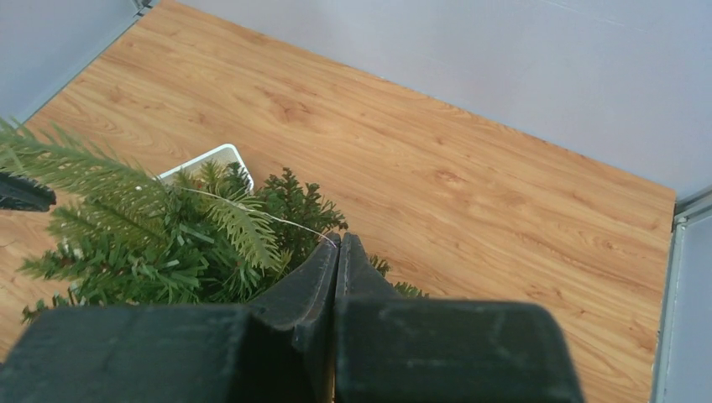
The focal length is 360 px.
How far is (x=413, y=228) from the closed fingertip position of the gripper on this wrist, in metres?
0.44

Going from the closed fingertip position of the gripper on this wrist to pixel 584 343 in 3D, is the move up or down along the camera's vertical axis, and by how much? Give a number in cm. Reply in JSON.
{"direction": "down", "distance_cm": 18.6}

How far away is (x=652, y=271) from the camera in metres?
0.55

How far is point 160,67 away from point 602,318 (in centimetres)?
89.7

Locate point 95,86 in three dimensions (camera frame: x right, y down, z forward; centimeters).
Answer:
(-50.9, -22.5, 70.5)

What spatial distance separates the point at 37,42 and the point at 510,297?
0.98 meters

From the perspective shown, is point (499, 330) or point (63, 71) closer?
point (499, 330)

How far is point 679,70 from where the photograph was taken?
1.501 ft

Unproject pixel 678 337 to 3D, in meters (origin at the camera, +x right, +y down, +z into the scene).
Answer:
(0.476, 0.202, 0.520)

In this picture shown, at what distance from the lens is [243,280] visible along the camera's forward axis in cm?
17.7

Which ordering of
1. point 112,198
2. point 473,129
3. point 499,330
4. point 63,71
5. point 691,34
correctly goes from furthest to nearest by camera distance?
point 63,71, point 473,129, point 691,34, point 112,198, point 499,330

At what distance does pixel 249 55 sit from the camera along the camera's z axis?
0.74 m

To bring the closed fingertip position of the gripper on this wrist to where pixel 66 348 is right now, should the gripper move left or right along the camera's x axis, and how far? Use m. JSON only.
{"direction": "left", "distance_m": 0.020}

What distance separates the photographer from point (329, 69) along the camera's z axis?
724 mm

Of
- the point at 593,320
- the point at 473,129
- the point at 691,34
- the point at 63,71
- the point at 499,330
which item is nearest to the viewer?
the point at 499,330

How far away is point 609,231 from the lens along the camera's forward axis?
576 millimetres

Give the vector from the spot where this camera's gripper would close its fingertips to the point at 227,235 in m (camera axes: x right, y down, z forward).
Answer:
(-0.055, 0.000, 0.027)

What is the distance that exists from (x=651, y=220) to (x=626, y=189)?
61 millimetres

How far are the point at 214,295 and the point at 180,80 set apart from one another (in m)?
0.67

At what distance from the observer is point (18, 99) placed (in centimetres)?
70.9

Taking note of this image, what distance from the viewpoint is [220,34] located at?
76.7 cm

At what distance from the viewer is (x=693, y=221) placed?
0.59m

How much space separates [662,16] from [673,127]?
0.18 metres

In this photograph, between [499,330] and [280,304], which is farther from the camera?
[280,304]

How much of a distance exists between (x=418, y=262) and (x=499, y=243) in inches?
5.30

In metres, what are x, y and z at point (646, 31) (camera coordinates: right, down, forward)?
(0.362, -0.207, 0.439)
